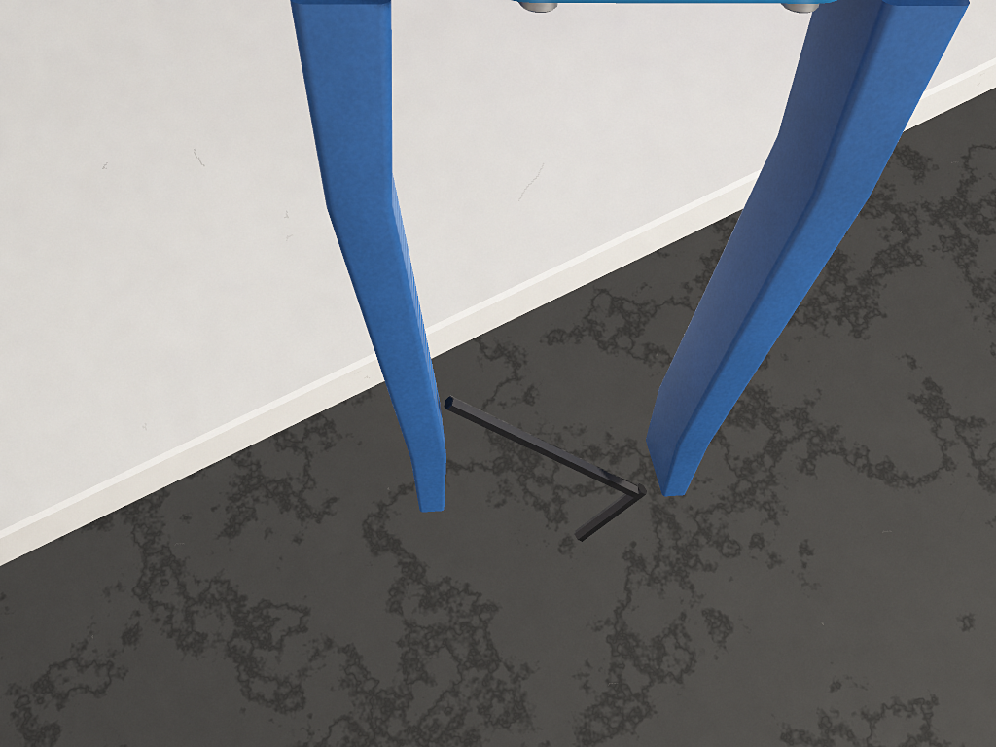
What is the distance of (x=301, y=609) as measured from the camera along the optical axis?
123.0 centimetres

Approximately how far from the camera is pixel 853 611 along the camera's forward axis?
1231mm

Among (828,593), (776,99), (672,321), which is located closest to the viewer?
(776,99)

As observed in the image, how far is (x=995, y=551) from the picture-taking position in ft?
4.12

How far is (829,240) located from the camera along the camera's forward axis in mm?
178

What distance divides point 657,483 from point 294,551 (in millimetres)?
451

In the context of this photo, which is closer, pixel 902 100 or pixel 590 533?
pixel 902 100

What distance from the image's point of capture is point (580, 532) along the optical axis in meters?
0.25

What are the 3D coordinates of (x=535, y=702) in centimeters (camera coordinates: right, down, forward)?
(4.3, 37.9, 119.4)

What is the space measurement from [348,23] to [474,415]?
3.67 inches

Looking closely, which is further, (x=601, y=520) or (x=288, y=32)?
(x=288, y=32)

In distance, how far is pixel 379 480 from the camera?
1286 millimetres

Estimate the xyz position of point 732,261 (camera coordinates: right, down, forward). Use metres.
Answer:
(0.045, -0.021, 0.197)

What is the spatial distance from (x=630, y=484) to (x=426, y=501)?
0.05 m

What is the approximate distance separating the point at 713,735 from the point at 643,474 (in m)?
0.31

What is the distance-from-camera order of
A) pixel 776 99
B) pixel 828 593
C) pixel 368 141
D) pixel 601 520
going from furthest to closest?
pixel 828 593 → pixel 776 99 → pixel 601 520 → pixel 368 141

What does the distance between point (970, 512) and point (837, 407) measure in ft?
0.66

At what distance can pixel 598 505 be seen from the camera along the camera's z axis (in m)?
1.27

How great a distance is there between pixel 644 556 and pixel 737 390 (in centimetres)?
107.9

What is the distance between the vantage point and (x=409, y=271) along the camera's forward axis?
0.598 ft

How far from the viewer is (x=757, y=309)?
0.19m

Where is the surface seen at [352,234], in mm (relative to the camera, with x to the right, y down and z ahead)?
(-23, -22, 164)

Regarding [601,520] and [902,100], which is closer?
[902,100]
